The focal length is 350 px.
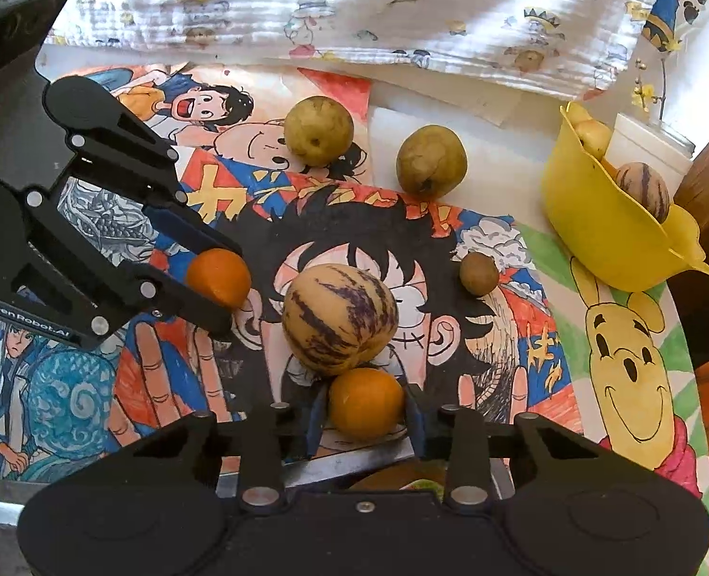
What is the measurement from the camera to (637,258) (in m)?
0.222

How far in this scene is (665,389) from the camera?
23.3 centimetres

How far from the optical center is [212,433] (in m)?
0.079

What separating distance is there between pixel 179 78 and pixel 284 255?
0.826 feet

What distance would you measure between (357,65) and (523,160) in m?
0.212

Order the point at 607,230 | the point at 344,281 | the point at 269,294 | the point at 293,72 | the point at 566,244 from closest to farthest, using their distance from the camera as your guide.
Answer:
1. the point at 344,281
2. the point at 269,294
3. the point at 607,230
4. the point at 566,244
5. the point at 293,72

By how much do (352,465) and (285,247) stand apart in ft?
0.422

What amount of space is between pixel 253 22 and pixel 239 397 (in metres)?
0.294

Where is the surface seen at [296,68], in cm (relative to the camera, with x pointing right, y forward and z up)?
(-6.0, 30.9, 22.4)

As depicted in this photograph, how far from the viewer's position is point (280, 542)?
0.138 ft

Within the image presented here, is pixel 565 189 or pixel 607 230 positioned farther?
pixel 565 189

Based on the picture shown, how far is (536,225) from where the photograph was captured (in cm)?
29.4

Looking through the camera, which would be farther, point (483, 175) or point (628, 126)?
point (483, 175)

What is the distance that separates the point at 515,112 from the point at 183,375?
0.396m

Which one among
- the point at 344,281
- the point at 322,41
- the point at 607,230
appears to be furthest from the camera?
the point at 322,41

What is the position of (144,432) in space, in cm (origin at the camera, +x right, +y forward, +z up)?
(-9.6, 13.1, -6.4)

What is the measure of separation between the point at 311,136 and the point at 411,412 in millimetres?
184

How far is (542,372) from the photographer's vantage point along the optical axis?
19.6 cm

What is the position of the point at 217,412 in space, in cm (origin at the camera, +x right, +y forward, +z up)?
(-6.4, 14.8, -5.6)

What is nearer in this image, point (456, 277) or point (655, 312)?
point (456, 277)

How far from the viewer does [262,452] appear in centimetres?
7.0

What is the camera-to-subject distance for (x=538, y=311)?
222 millimetres

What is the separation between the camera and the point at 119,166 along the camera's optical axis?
12.8 centimetres
